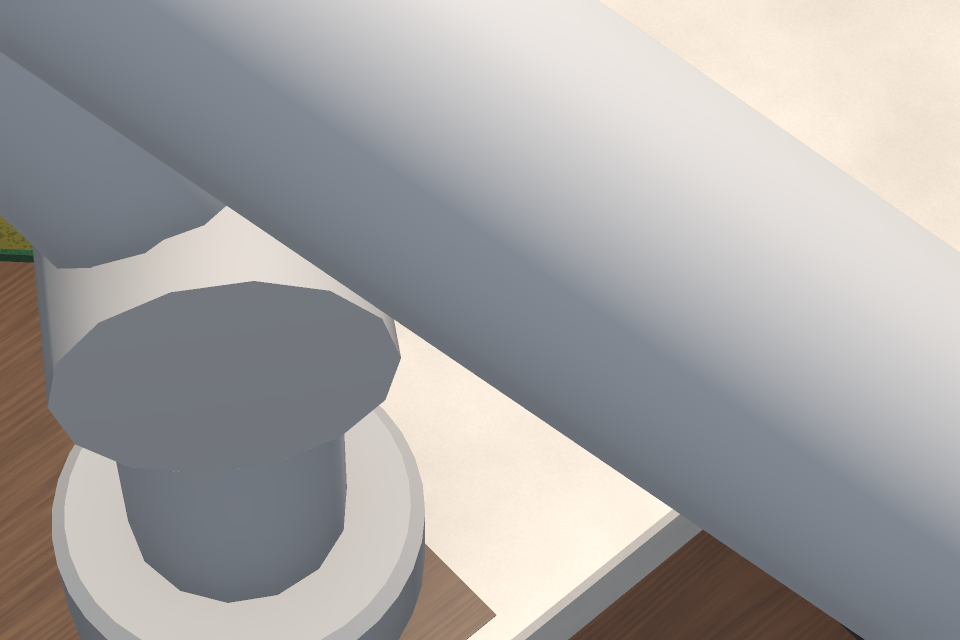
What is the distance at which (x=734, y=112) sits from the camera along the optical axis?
1.276 ft

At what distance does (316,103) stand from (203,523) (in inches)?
11.39

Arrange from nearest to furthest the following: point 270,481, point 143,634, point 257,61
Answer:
point 257,61 → point 270,481 → point 143,634

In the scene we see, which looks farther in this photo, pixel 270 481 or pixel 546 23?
pixel 270 481

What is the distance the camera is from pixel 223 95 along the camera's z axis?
1.223 ft

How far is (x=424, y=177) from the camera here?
14.68 inches

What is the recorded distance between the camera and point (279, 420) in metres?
0.579

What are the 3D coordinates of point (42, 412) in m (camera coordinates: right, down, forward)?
(-0.132, 0.028, 0.752)

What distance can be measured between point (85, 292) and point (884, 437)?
8.69 inches

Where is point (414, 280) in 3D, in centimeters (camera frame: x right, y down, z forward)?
(-1.0, -0.6, 38.3)

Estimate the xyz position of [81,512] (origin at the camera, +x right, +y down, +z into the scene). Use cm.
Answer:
(-11.1, 5.4, 69.4)

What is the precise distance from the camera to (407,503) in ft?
2.290

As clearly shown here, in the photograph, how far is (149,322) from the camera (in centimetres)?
53.6

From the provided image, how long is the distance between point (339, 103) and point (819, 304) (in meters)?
0.078

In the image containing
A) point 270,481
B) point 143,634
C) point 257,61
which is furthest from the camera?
point 143,634

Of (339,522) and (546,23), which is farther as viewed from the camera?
(339,522)

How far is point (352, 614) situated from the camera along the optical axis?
67.9 cm

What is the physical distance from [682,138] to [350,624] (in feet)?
1.068

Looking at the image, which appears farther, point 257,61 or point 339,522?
point 339,522

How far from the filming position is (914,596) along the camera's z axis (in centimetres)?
38.7

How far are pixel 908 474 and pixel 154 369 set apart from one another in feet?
0.727

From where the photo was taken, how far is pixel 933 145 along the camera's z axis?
32.10 inches

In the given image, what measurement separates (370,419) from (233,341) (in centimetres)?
16.8
